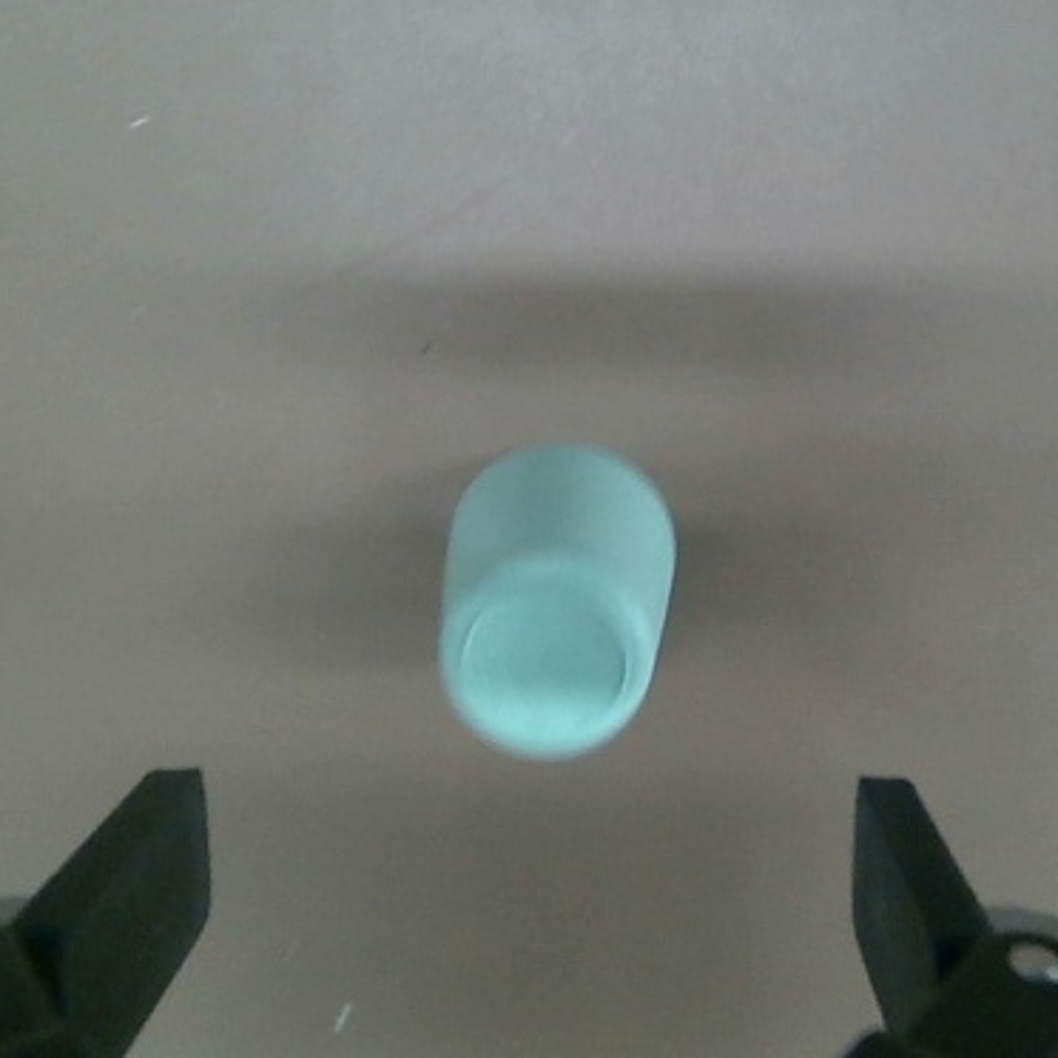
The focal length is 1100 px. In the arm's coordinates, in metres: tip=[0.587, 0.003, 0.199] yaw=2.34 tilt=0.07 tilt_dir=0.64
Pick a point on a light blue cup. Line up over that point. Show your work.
Light blue cup: pixel (561, 556)
Where the gripper would land: (577, 507)
Gap right in the picture: about -0.003 m
Gap up in the picture: about -0.005 m
Picture right, in the arm's axes = (cos(yaw), sin(yaw)) = (cos(2.34), sin(2.34)) = (-0.696, 0.718)
Picture up, in the arm's axes = (-sin(yaw), cos(yaw)) = (-0.718, -0.696)
Move = gap right * picture right + gap up * picture up = -0.003 * (-0.696, 0.718) + (-0.005) * (-0.718, -0.696) = (0.006, 0.001) m
New position = tip + move = (0.587, 0.003) + (0.006, 0.001) = (0.593, 0.004) m
Length of the move = sqrt(0.006^2 + 0.001^2) = 0.006 m
Lined up to begin with (within 0.02 m)? 0.006 < 0.02, so yes
